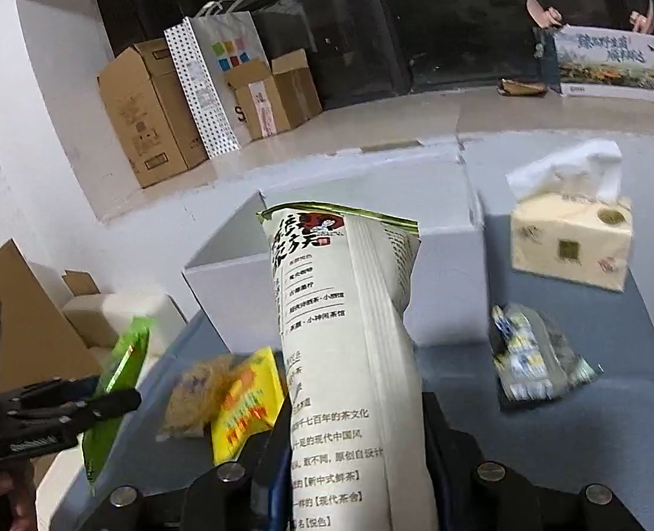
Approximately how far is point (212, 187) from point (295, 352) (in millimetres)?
620

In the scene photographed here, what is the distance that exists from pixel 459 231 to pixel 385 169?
0.216 m

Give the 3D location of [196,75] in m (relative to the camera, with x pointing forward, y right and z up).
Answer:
(0.799, -0.335, 0.490)

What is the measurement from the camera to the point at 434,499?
0.063 m

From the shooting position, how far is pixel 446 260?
0.271m

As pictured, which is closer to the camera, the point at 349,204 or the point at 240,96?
the point at 349,204

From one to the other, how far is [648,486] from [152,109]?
1.098 metres

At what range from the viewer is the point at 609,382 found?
0.720ft

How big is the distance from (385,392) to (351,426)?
1.1cm

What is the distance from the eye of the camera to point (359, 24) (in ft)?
2.846

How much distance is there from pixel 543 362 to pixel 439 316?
10.4 cm

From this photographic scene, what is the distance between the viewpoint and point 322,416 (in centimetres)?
7.7

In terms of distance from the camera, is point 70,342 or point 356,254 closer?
point 356,254

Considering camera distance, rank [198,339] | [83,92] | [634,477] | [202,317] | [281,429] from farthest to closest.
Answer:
[83,92] > [202,317] > [198,339] > [634,477] > [281,429]

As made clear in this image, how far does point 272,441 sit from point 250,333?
30.4 centimetres

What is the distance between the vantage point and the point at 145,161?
36.42 inches

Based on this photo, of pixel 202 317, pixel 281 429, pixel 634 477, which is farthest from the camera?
pixel 202 317

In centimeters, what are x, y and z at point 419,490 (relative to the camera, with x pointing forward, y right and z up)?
(6.3, 1.8, -4.6)

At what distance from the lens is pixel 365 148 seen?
51.5cm

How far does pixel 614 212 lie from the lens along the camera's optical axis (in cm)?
27.8

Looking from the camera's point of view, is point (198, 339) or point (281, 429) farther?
point (198, 339)

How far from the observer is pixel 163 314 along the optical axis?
0.894 metres

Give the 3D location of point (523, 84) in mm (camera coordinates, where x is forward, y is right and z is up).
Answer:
(605, 387, 386)
